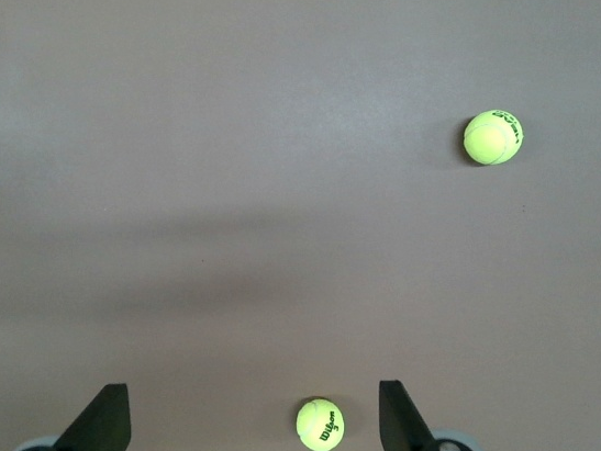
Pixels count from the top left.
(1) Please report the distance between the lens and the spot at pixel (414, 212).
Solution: About 0.592 m.
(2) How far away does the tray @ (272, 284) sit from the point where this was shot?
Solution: Not found.
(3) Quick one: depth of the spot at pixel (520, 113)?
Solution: About 0.573 m.
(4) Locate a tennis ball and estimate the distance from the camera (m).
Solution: (321, 423), 0.580 m
